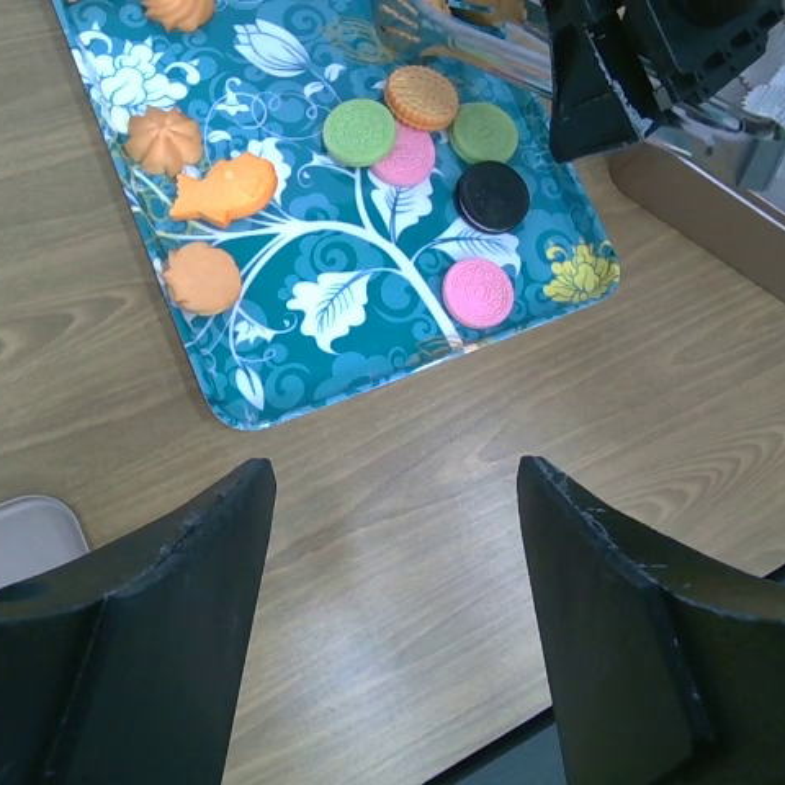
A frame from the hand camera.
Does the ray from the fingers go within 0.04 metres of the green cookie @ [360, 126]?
No.
